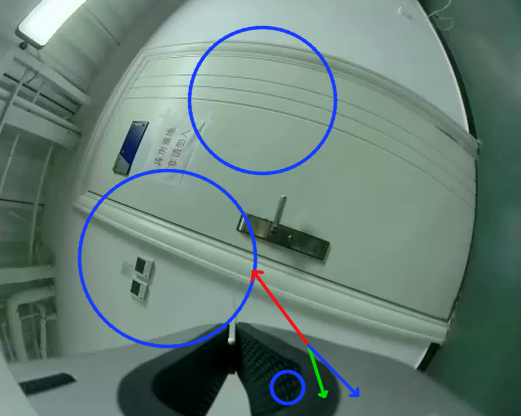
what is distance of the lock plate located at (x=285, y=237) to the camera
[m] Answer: ~0.597 m.
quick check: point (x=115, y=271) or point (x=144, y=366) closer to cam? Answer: Point (x=144, y=366).
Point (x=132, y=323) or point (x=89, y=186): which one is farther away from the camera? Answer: Point (x=89, y=186).
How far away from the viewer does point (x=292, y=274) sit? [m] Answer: ~0.583 m.
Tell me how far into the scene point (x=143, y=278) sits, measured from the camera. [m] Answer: ~0.582 m.
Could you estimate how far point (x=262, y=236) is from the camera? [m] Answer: ~0.599 m.
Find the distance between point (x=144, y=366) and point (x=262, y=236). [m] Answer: ~0.567 m.
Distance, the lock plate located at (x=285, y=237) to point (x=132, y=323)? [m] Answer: ~0.774 m.
